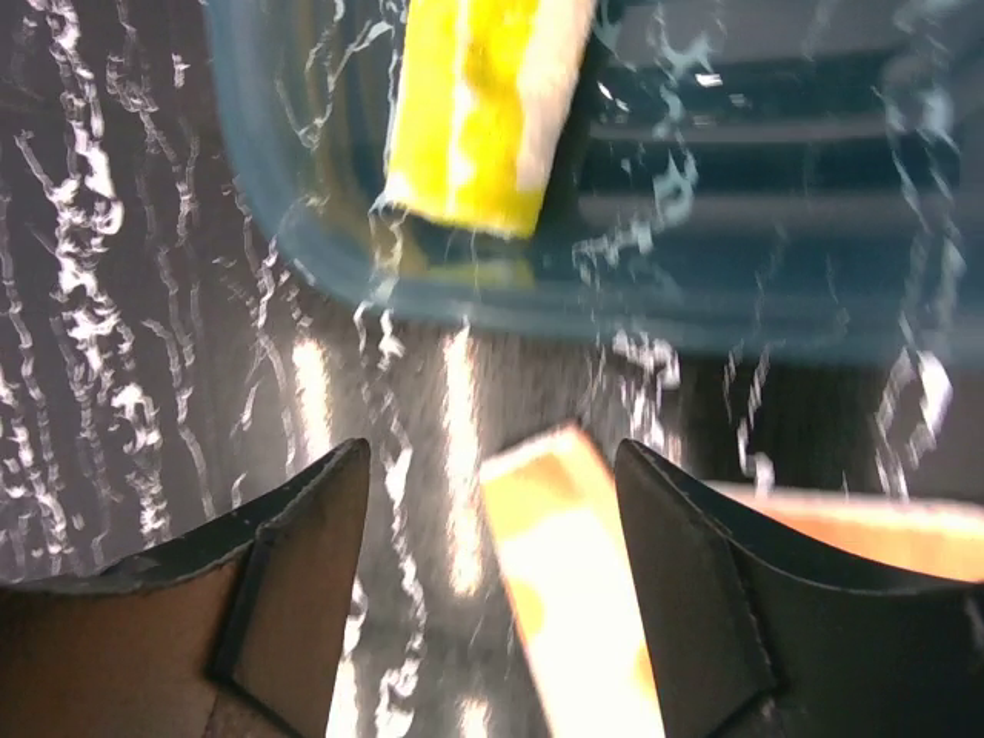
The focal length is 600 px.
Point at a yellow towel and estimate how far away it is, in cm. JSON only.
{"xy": [489, 65], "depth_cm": 20.8}
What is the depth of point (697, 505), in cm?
10.0
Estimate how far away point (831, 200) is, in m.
0.227
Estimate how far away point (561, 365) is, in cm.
27.7
